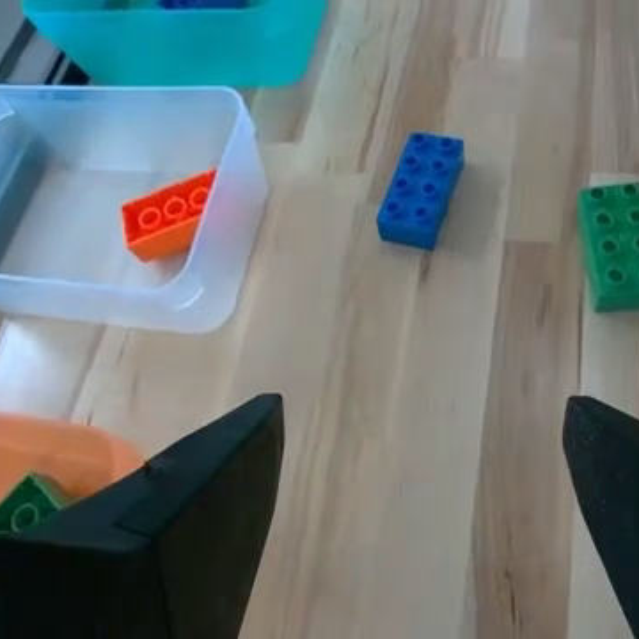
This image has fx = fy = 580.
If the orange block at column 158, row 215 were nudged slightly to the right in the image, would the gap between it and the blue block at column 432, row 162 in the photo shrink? Yes
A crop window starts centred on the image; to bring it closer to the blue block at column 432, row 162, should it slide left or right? Right
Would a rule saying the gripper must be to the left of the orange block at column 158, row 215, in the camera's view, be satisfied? No
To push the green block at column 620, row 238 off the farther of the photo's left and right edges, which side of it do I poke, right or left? Right
